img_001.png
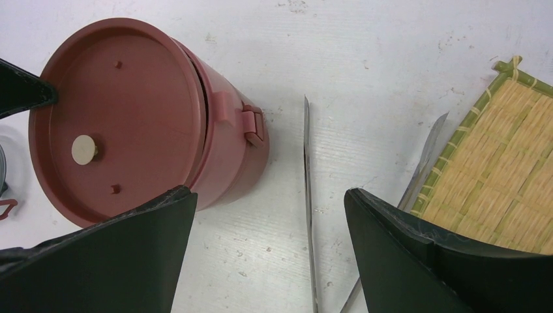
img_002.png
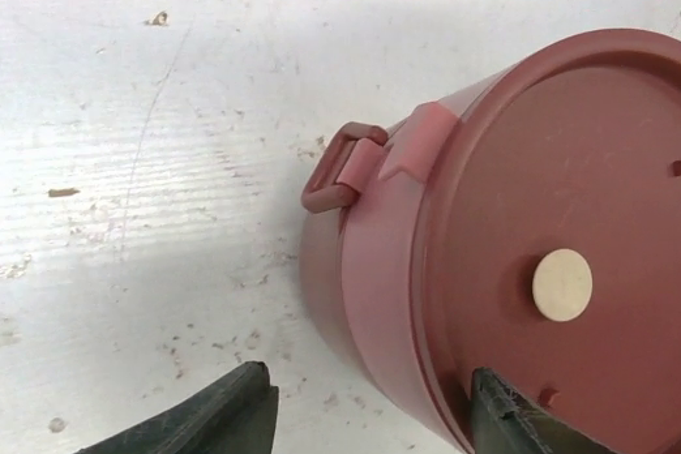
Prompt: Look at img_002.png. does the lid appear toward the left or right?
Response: Right

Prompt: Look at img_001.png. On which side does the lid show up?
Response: Left

